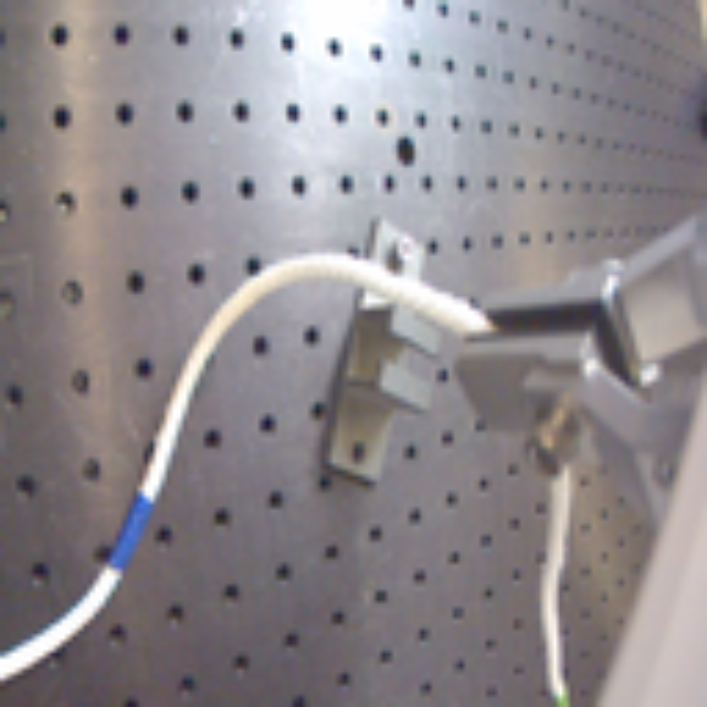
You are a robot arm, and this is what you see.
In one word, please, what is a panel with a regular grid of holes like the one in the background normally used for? Mounting
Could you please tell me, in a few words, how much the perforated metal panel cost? I can't tell from the photo.
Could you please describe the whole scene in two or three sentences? A metal panel covered with rows of small dark holes fills the background, with a grey fixture attached to it. A white cable with a blue band curves across the view towards a grey gripper-like device on the right. A second white cord hangs vertically below that device, and the image is rather blurry.
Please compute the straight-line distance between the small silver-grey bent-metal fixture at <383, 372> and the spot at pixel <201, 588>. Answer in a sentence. The direct distance between the small silver-grey bent-metal fixture at <383, 372> and the spot at pixel <201, 588> works out to 3.9 inches.
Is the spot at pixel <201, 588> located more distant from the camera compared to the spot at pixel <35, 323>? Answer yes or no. Yes
